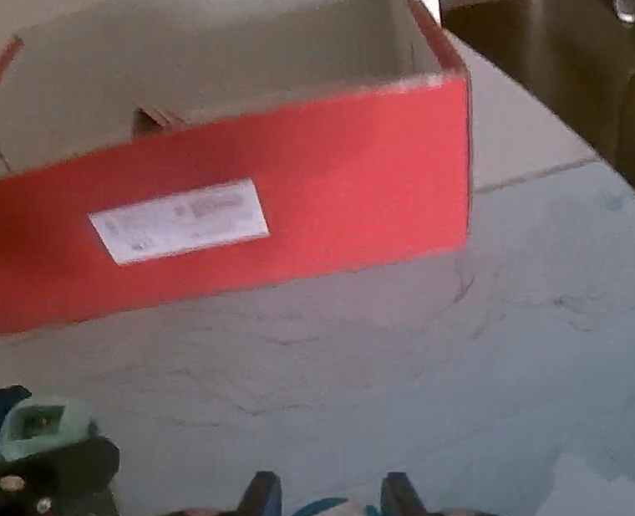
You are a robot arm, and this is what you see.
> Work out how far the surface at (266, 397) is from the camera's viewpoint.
Somewhere near 11.1 inches.
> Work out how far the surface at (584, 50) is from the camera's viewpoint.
Somewhere near 77.0 inches.
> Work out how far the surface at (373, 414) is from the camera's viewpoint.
Somewhere near 10.5 inches.
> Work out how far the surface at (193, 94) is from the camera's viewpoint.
Somewhere near 18.4 inches.
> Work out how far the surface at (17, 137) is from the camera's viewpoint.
Somewhere near 15.6 inches.
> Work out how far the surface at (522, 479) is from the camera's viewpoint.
Somewhere near 9.1 inches.
